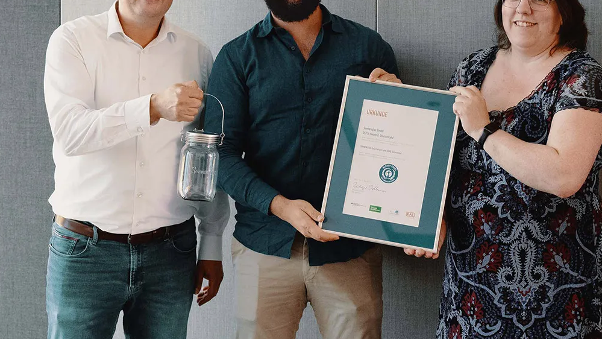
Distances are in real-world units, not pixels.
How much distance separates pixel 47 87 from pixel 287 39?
73 centimetres

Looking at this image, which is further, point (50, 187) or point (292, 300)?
point (50, 187)

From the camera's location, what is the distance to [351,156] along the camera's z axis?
6.48 ft

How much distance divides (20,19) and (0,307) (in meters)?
1.17

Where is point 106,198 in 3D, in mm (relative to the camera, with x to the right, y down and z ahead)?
(-570, 85, 2131)

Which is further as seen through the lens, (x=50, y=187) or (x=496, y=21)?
(x=50, y=187)

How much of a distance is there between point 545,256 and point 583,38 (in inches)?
25.3

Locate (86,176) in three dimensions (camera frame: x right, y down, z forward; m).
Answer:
(-0.63, 0.02, 2.15)

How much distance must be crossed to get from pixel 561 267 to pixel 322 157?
2.57 feet

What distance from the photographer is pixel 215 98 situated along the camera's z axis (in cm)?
214

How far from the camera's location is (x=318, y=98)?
2120 mm

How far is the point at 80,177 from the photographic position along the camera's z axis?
2164mm

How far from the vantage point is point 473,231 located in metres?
1.85

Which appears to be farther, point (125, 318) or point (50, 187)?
point (50, 187)

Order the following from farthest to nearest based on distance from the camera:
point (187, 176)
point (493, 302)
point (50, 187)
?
1. point (50, 187)
2. point (187, 176)
3. point (493, 302)

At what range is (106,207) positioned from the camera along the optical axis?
83.9 inches

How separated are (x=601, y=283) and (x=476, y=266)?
35 cm

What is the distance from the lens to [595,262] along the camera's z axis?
176cm

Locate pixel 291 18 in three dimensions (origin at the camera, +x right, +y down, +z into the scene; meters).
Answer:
(-0.03, -0.47, 2.13)

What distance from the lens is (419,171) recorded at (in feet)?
6.26

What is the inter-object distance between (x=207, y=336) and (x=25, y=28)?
143cm

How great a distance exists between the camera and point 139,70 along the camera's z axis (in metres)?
2.17

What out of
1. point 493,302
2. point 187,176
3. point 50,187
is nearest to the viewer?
point 493,302
